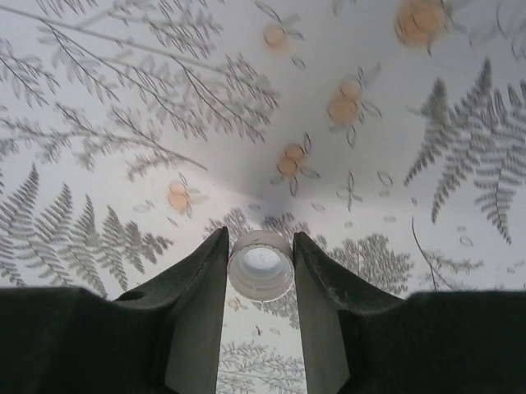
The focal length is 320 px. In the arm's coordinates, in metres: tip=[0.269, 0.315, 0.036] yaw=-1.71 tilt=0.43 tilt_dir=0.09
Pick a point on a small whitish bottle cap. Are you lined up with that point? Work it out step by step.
Small whitish bottle cap: pixel (261, 264)
Going straight down, the gripper lands at: (260, 237)
Gap right in the image ≈ 0.001 m
Gap up in the image ≈ -0.007 m
Image right, in the arm's axes = (cos(yaw), sin(yaw)) = (cos(-1.71), sin(-1.71)) = (-0.139, -0.990)
Image up, in the arm's axes = (-sin(yaw), cos(yaw)) = (0.990, -0.139)
Move = gap right · image right + gap up · image up = 0.001 · (-0.139, -0.990) + (-0.007) · (0.990, -0.139) = (-0.007, 0.000) m
Target = tip + move = (0.269, 0.315) + (-0.007, 0.000) = (0.262, 0.315) m
Length of the move = √((-0.007)² + 0.000²) = 0.007 m
Lined up (within 0.02 m)? 0.007 < 0.02, so yes
